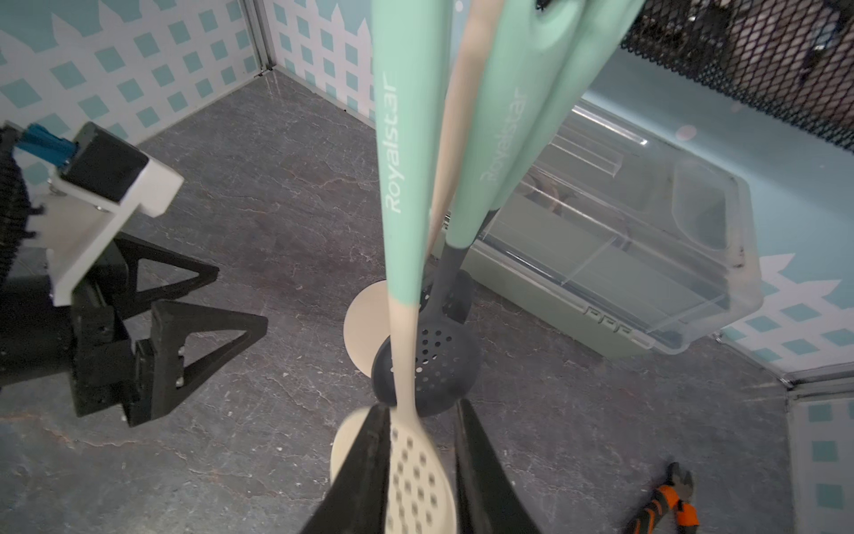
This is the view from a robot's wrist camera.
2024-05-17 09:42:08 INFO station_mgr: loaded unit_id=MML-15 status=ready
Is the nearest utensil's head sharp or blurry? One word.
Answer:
Blurry
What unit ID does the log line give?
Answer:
The log line gives the unit ID as MML-15.
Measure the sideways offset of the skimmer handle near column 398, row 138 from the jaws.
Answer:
Left by 0.7 centimeters
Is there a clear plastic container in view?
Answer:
Yes, a clear plastic container sits on the right side of the surface.
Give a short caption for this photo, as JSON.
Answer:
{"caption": "Kitchen utensils hanging above a grey surface beside robot grippers"}
